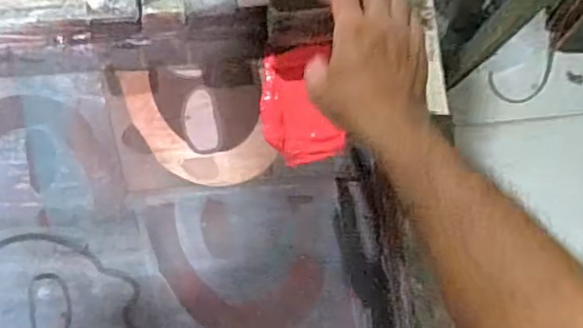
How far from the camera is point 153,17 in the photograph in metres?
0.61

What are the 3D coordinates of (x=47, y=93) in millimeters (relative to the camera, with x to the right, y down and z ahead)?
(-260, -76, 599)

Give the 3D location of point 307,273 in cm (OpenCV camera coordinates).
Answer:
(1.5, 11.0, 58.7)

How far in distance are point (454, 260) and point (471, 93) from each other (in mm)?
1256

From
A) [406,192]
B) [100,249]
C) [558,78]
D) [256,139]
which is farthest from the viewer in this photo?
[558,78]

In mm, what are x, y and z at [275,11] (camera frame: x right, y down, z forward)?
(-19, -152, 613)

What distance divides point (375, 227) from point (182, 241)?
0.20m

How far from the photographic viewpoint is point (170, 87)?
618 millimetres

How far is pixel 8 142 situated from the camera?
578mm

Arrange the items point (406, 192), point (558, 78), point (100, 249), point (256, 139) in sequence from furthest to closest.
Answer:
point (558, 78) → point (256, 139) → point (100, 249) → point (406, 192)

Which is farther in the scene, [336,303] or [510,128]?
[510,128]

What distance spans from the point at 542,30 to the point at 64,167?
1.30 meters

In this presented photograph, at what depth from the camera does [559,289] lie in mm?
331

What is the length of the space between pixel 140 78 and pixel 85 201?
14.4cm

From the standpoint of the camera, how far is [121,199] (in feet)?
1.91

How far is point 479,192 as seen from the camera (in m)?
0.40

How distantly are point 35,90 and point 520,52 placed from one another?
1.27 meters

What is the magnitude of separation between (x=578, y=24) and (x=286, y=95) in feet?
3.63

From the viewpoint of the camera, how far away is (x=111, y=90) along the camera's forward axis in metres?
0.61

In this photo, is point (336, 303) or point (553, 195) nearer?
point (336, 303)

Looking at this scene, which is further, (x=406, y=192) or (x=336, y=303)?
(x=336, y=303)

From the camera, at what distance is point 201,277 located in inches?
22.51

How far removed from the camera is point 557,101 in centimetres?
157.6
